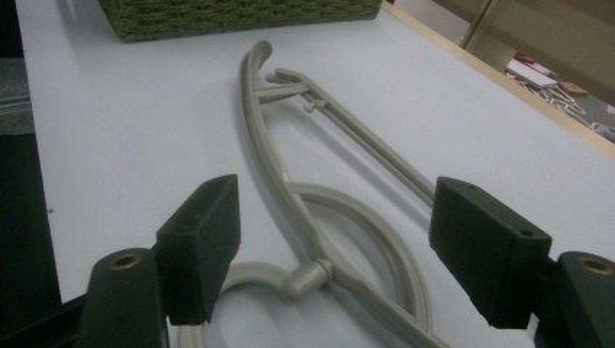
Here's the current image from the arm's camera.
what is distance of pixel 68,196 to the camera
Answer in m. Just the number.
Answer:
0.199
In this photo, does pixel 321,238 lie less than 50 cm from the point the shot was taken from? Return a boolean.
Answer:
true
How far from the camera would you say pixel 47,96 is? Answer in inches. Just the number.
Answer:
9.9
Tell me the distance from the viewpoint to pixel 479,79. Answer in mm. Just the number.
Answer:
425
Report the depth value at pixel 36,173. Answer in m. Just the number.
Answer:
0.207
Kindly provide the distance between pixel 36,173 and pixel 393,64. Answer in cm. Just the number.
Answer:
38.3
